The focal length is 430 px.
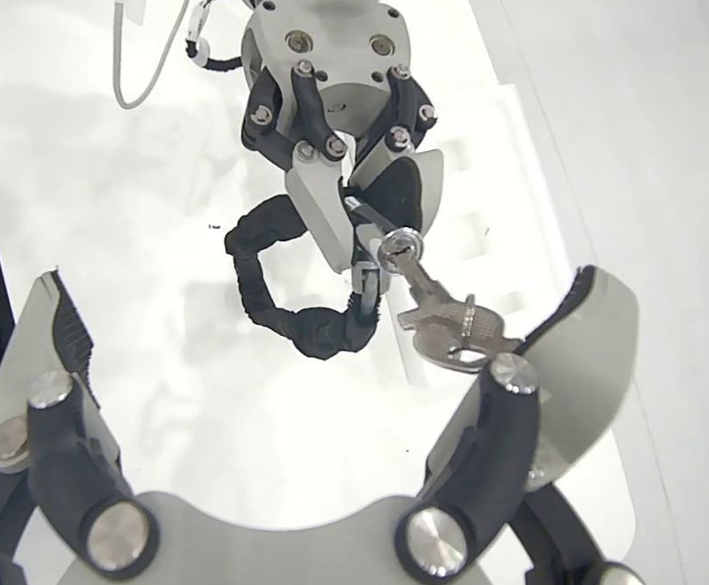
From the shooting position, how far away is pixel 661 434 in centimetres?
138.2

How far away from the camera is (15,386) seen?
7.6cm

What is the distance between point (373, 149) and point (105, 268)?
33.3 cm

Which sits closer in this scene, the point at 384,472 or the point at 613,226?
the point at 384,472

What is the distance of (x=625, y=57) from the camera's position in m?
1.420

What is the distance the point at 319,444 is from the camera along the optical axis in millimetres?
459

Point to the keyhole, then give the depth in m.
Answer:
(394, 245), 0.162 m

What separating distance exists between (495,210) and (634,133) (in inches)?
49.30

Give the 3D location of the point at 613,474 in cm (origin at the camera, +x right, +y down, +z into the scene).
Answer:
(31.6, 22.6, 57.2)

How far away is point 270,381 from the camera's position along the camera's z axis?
44.4cm

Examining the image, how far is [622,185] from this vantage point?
138.5cm

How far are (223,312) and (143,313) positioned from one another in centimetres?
7.9

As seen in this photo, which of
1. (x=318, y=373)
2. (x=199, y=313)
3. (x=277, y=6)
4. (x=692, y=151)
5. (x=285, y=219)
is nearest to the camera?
(x=277, y=6)

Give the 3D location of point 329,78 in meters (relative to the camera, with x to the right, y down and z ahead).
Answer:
(-0.011, -0.091, 0.173)

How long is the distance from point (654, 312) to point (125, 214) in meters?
1.527

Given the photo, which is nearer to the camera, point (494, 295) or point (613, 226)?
point (494, 295)

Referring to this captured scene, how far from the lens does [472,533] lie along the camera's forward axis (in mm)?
68

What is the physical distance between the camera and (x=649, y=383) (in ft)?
4.518
